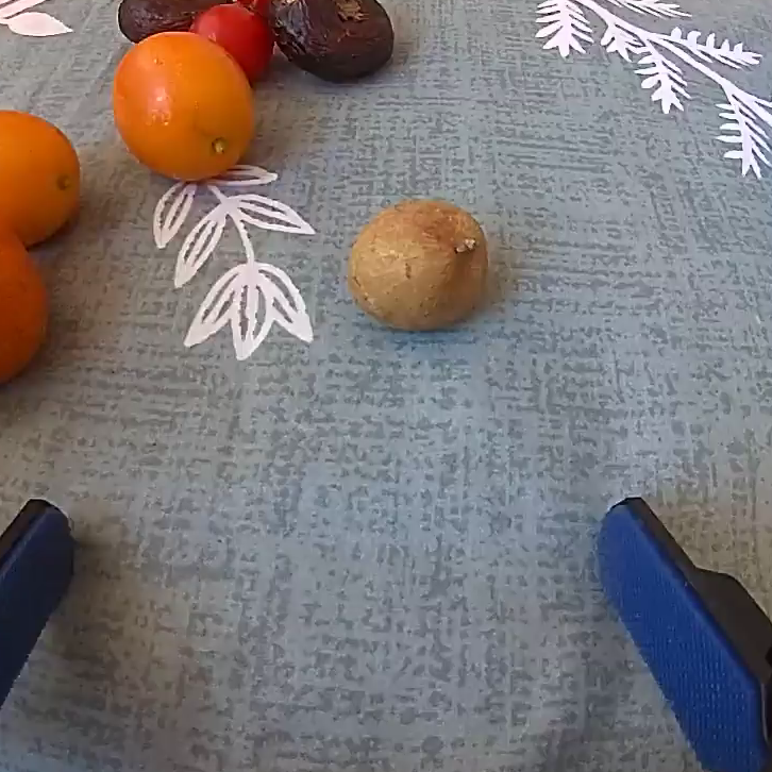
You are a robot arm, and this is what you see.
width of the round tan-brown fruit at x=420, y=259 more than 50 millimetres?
no

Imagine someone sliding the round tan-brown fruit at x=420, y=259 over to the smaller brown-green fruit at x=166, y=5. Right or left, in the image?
left

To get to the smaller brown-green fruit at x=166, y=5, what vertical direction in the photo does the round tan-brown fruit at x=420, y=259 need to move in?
up

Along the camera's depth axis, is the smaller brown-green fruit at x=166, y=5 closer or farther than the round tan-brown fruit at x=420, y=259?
farther

